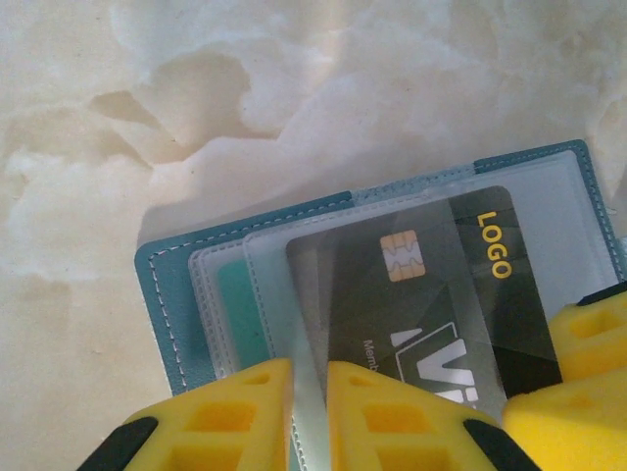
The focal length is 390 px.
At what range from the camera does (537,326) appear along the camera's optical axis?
96 millimetres

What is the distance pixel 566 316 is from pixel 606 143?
104mm

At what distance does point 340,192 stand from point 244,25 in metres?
0.054

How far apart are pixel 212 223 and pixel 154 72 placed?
41 mm

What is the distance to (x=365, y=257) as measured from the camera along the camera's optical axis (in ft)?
0.328

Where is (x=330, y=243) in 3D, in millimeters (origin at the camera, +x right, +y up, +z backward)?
(6, -1, -99)

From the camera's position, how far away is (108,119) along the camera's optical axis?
0.094 metres

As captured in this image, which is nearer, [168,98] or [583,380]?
[583,380]

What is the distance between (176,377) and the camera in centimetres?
9.3

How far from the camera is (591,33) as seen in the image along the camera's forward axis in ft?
0.526

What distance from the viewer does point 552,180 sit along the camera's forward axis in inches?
5.20

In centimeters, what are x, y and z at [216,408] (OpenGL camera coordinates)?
(-1.7, -3.1, -7.1)

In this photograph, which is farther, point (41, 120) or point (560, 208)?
point (560, 208)

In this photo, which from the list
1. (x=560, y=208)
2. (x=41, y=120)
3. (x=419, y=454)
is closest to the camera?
(x=419, y=454)

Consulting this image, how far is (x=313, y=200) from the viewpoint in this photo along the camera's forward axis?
109 mm

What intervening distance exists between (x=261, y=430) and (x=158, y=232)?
0.183 ft

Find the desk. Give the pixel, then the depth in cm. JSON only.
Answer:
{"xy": [99, 147], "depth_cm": 9.2}

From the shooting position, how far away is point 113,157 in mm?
93
